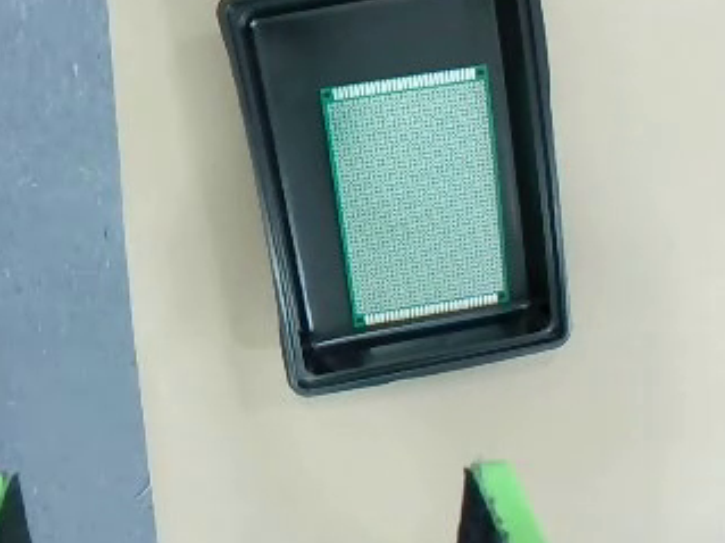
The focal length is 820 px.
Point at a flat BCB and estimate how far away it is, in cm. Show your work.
Location: (423, 196)
Edges: (403, 78), (436, 314)
Apparent size = √((436 − 403)² + (314 − 78)²) = 238 px
Physical size ≈ 11.9 cm
Distance = focal length × physical size ÷ apparent size = 820 × 11.9 ÷ 238 = 41.0 cm
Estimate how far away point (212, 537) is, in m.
0.45
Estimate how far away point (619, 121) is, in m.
0.38
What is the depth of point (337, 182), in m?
0.39
